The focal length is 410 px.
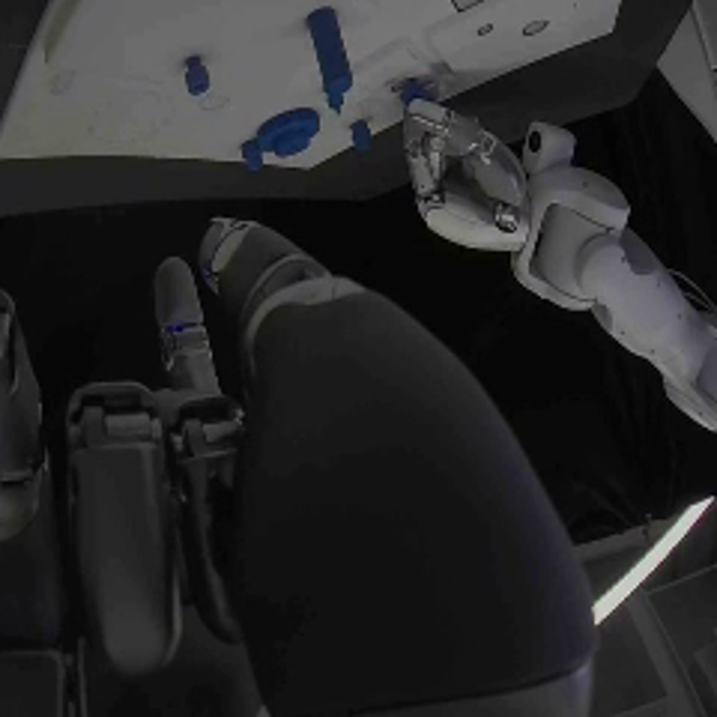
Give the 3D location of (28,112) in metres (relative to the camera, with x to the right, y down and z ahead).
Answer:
(-0.190, -0.119, 0.164)

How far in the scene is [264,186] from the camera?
20.22 inches

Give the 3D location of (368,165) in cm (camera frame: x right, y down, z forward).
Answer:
(2.2, -23.9, 59.9)

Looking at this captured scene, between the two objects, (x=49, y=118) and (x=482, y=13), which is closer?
(x=49, y=118)

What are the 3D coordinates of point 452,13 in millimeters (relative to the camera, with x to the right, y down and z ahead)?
(73, -189, 238)

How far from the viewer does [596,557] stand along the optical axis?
2.14 m

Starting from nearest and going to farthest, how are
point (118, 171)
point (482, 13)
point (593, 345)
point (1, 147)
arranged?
point (1, 147) < point (482, 13) < point (118, 171) < point (593, 345)

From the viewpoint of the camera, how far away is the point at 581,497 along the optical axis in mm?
1175

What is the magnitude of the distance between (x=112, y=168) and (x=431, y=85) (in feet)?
0.99

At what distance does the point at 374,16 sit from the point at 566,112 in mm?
522

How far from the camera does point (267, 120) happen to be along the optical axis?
0.33 meters

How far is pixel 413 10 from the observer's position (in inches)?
8.93

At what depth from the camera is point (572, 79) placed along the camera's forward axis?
1.423 feet

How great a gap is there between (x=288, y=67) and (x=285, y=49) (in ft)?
0.06

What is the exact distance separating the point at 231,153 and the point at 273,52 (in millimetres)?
180

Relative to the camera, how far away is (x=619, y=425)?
1.13m

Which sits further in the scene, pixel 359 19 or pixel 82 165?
pixel 82 165

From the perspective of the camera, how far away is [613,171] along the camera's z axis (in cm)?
112.0

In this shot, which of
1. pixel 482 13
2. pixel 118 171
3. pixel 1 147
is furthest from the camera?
pixel 118 171

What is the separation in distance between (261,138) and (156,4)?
0.681 feet

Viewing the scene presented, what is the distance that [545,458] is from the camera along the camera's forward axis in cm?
111.6

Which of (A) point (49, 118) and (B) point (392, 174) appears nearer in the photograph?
(A) point (49, 118)

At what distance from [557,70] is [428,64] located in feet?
0.68
